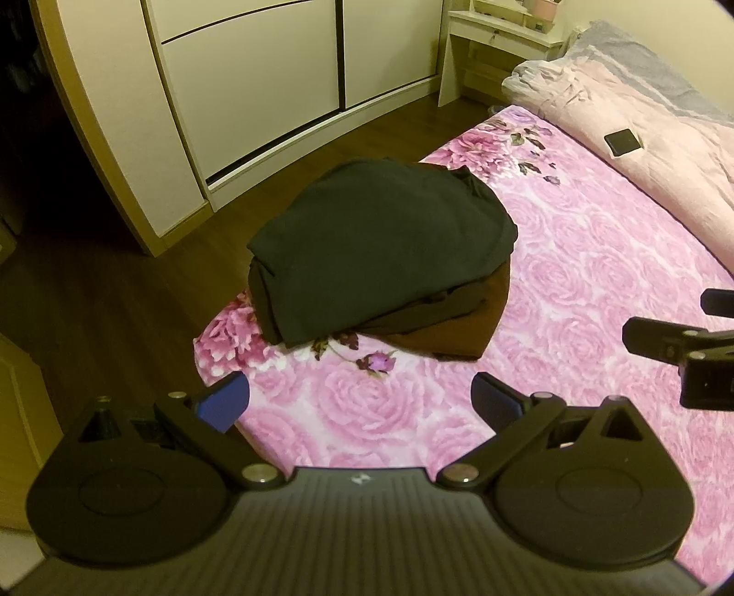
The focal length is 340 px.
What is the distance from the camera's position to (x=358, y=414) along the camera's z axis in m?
0.424

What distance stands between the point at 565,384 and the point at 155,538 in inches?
20.75

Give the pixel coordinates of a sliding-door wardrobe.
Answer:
[275, 92]

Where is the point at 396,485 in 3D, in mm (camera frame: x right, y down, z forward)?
(6, 37, 58)

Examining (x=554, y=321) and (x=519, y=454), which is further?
(x=554, y=321)

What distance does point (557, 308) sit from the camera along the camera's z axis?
0.503m

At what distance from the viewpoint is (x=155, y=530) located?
38 millimetres

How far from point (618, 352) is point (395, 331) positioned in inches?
15.58

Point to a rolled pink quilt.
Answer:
(642, 151)

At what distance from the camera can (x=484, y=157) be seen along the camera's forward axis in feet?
2.348

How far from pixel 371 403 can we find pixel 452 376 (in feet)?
0.377

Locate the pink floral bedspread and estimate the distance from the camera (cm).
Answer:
[573, 284], 52.9 cm

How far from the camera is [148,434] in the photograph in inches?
2.98

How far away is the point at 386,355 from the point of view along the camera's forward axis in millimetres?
460

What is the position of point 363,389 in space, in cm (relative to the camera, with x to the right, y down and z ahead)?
(-0.4, 12.5, 44.0)

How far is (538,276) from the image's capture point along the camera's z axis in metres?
0.537

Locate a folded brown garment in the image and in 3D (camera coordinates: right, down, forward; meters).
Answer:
[458,328], at (0.126, 0.045, 0.452)

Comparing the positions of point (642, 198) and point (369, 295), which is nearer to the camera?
point (369, 295)

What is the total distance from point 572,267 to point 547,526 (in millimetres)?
625

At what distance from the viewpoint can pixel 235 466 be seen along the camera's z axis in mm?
62

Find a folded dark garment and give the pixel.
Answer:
[380,247]

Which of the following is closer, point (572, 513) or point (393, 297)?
point (572, 513)
